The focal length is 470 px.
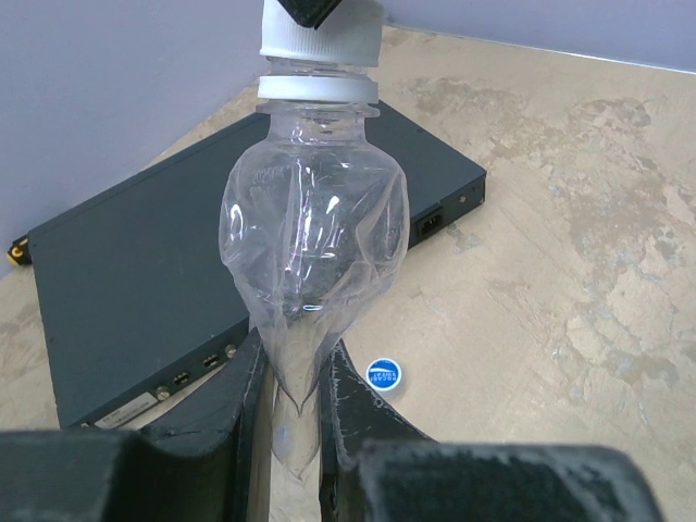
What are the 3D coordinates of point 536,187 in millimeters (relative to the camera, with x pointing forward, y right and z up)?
(498, 196, 77)

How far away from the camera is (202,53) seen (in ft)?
2.183

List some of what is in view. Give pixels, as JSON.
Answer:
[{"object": "crushed clear bottle", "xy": [314, 228]}]

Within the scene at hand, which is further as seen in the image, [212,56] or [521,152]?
[212,56]

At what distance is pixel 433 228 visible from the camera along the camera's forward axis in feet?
1.545

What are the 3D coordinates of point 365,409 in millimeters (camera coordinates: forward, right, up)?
(85, 3, -27)

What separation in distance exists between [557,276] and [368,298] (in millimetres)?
357

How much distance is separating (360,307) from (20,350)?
1.690 feet

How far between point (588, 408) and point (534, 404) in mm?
37

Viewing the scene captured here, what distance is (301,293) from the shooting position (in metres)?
0.111

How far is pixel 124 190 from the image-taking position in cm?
55.1

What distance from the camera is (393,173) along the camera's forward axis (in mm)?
122

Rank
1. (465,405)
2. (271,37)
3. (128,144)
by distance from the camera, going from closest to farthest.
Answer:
(271,37), (465,405), (128,144)

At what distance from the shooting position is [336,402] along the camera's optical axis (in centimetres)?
8.6

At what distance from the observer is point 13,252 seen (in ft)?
1.800

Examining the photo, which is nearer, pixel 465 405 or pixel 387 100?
pixel 465 405

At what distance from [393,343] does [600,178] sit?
0.918 feet

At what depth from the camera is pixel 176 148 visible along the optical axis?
2.209ft
